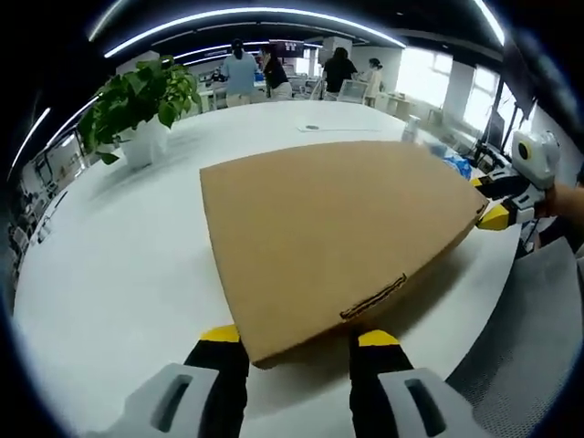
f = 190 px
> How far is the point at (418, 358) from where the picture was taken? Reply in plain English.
The point at (418, 358) lies at roughly 5.1in from the camera.
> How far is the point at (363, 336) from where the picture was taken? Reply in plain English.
The point at (363, 336) lies at roughly 3.4in from the camera.
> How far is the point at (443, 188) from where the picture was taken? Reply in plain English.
The point at (443, 188) lies at roughly 5.7in from the camera.
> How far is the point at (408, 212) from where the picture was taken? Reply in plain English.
The point at (408, 212) lies at roughly 4.5in from the camera.
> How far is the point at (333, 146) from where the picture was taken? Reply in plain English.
The point at (333, 146) lies at roughly 6.7in from the camera.
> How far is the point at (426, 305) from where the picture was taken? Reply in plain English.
The point at (426, 305) lies at roughly 6.5in from the camera.
